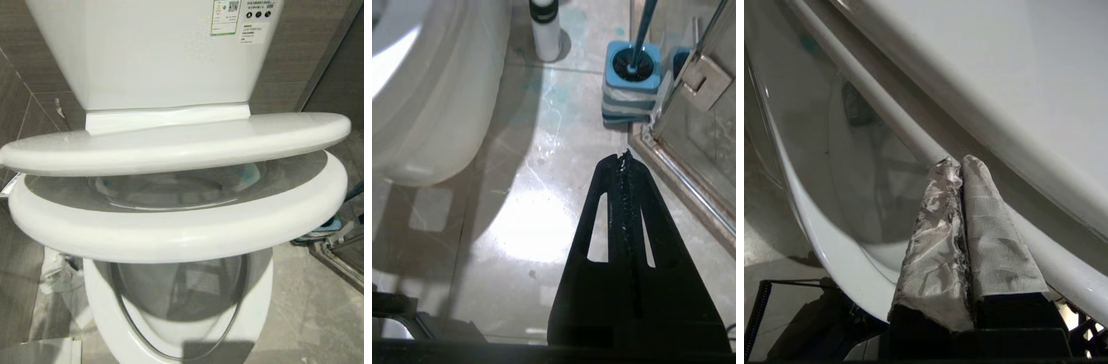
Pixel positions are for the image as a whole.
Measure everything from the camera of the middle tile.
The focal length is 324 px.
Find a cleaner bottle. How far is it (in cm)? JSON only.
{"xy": [545, 30], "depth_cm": 68.3}
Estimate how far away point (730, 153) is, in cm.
53.7
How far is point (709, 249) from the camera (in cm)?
68.7
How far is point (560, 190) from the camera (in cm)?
70.8
